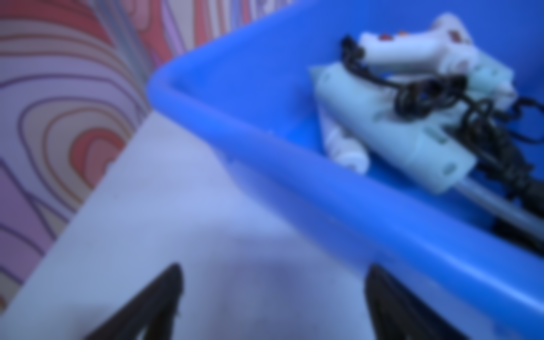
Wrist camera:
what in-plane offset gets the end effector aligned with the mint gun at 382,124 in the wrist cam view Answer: 8.8 cm to the right / 4.8 cm up.
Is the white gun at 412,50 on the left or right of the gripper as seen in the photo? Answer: Right.
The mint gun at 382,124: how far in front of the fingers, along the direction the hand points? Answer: 8.9 cm.
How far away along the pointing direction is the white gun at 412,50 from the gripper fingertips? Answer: 15.7 cm.
